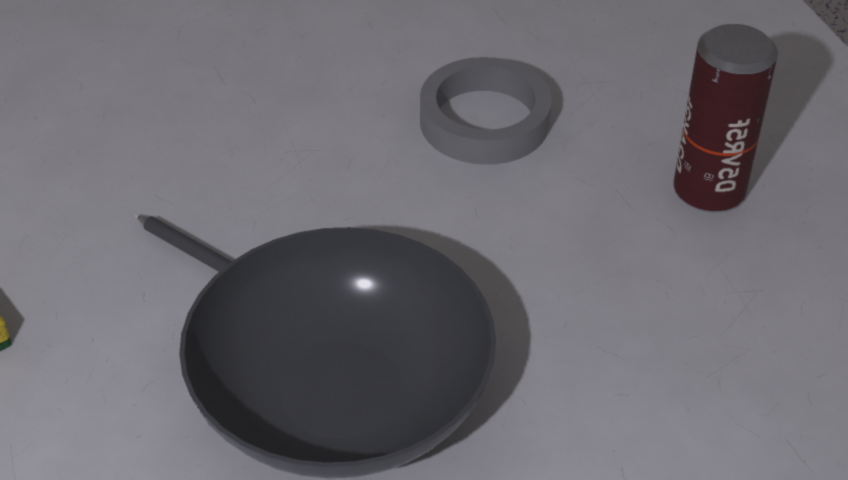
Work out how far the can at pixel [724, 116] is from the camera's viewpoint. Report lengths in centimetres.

92.8 centimeters.

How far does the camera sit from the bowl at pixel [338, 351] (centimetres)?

89.6 centimeters from the camera.

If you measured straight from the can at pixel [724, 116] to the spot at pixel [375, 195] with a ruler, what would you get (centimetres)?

approx 25.6 centimeters

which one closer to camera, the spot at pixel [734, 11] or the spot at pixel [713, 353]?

The spot at pixel [713, 353], it seems.

